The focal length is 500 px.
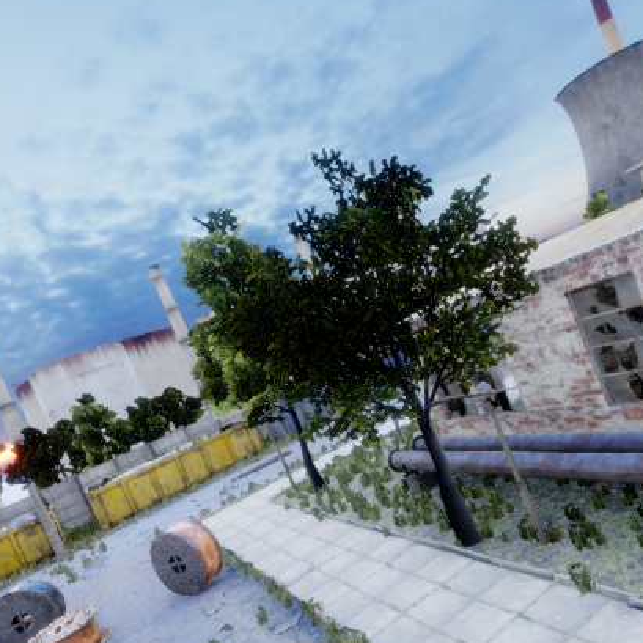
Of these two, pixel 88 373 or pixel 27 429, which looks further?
pixel 88 373

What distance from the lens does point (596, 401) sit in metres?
13.0

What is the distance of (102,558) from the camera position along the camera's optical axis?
22418 millimetres

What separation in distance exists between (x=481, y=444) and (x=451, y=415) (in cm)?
471

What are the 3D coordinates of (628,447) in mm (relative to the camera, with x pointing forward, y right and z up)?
(10037, 6187, -2594)

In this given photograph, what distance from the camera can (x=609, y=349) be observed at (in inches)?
929

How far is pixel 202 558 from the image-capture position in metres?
13.8

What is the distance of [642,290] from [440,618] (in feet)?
27.0

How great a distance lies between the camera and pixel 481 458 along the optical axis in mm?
12370

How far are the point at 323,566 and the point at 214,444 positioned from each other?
75.5ft

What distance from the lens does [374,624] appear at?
358 inches

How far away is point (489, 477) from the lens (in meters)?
13.5

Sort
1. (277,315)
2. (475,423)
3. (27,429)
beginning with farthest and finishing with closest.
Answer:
(27,429) > (475,423) > (277,315)

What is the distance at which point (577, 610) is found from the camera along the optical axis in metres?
7.42

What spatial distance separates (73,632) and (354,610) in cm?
822

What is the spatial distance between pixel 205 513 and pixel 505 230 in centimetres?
1858

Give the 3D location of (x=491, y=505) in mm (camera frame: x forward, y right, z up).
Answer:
(12335, 4293, -4712)

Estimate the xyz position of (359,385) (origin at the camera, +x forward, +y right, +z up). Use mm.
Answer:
(8677, 645, -1167)

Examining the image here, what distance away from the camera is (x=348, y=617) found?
9.72 metres

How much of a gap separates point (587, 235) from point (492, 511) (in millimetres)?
8401

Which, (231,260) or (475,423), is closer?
(475,423)

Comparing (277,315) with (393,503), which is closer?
(277,315)

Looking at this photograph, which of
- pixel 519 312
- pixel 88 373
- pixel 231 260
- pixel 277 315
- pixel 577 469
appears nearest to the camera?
pixel 277 315
